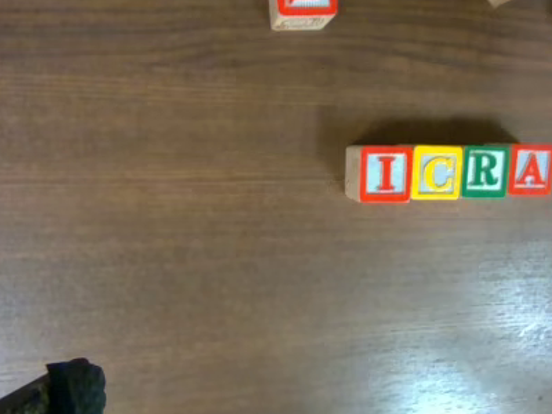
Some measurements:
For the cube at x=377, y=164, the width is 1.4 inches.
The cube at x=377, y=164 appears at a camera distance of 9.6 inches.
